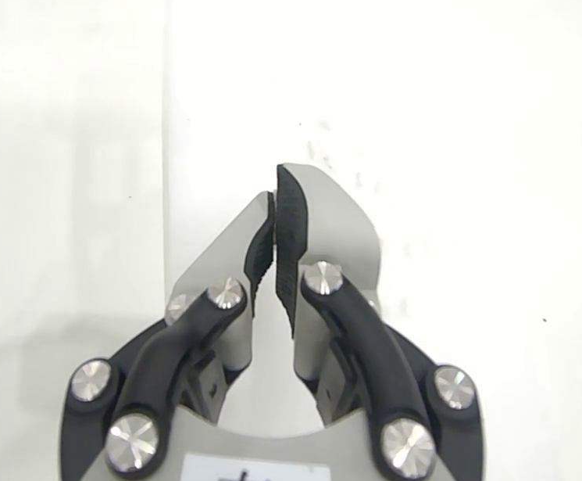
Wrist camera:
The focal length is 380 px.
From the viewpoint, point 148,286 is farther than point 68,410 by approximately 10.8 centimeters.
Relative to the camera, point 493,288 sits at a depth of 22.3 centimeters.
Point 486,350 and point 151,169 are 19.9 centimeters apart.
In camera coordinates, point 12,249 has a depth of 16.3 centimeters.
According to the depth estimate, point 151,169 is 18.6 centimeters from the camera.
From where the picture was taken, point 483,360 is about 21.2 centimeters away.
